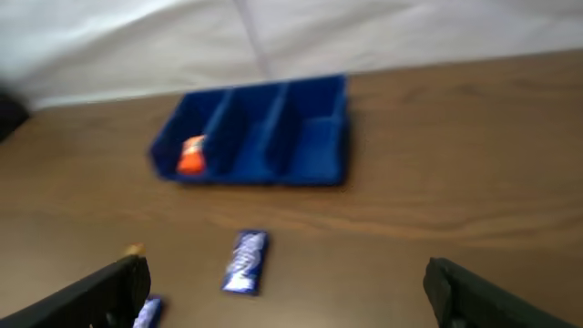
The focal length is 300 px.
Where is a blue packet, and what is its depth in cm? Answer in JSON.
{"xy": [246, 265], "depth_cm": 34.8}
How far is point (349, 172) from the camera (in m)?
0.43
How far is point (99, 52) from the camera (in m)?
0.69
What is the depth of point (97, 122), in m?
0.75
